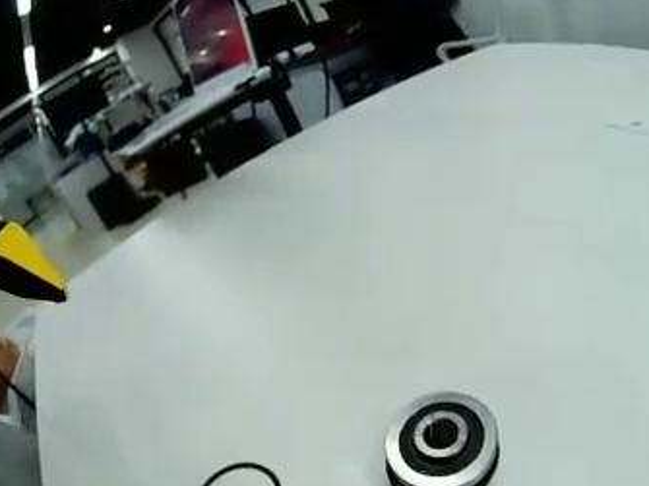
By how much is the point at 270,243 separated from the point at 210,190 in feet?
0.789

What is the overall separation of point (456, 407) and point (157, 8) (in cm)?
535.0

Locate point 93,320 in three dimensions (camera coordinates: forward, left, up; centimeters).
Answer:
(32.9, 21.0, -6.8)

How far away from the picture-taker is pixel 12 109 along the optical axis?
11.756 ft

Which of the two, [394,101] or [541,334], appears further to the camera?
[394,101]

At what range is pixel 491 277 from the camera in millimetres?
216

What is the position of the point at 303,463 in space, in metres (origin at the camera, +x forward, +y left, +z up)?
(0.152, 0.006, -0.090)

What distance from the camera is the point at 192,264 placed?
0.353 m

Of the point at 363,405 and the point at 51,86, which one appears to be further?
the point at 51,86

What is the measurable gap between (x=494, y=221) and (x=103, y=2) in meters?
4.681

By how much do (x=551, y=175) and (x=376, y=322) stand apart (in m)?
0.197

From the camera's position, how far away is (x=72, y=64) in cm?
401.9

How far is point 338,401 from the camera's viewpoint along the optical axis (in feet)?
0.578

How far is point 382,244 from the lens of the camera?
0.910ft

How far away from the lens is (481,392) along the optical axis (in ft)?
0.515

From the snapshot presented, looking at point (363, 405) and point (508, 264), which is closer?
point (363, 405)

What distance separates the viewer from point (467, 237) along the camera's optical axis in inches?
10.02
